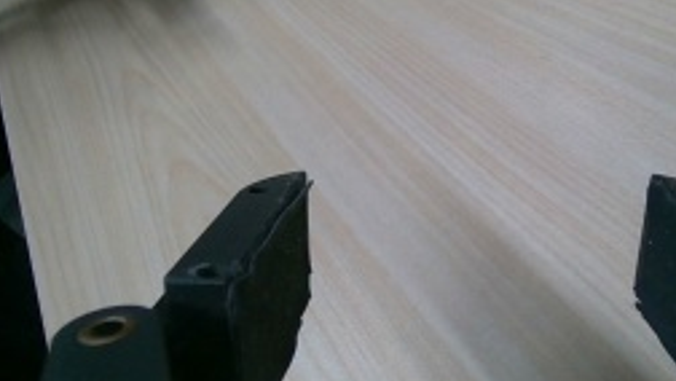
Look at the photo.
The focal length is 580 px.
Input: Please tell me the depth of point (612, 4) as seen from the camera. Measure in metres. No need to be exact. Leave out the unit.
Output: 0.16
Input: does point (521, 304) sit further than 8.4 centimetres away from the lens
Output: Yes.
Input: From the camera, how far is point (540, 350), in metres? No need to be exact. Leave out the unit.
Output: 0.13
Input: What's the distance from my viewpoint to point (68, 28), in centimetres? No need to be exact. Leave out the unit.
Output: 35
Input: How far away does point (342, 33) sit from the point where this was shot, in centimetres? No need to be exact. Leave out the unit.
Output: 22
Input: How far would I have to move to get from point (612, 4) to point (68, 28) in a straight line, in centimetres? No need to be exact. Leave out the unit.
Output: 30
